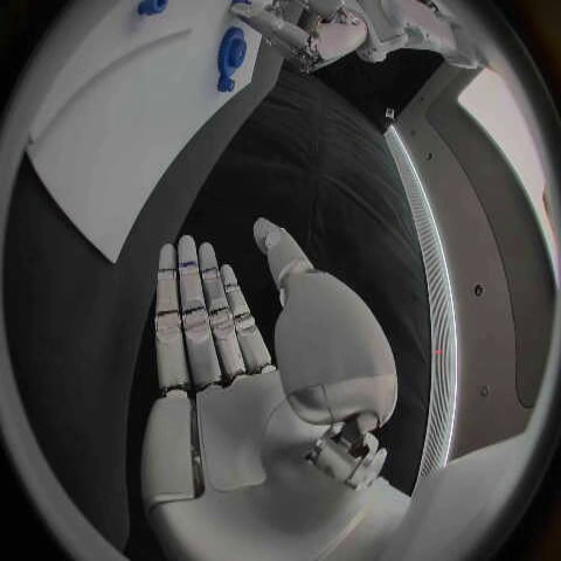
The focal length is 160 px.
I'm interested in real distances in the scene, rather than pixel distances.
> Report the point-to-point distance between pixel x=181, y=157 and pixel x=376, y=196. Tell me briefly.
Roughly 1.354 m in a straight line.
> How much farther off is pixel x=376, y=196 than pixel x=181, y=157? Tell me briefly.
Looks like 0.890 m.
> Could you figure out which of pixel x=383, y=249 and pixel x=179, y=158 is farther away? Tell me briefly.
The more distant is pixel x=383, y=249.
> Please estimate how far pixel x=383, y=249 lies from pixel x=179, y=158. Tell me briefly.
Somewhere around 1.071 m.
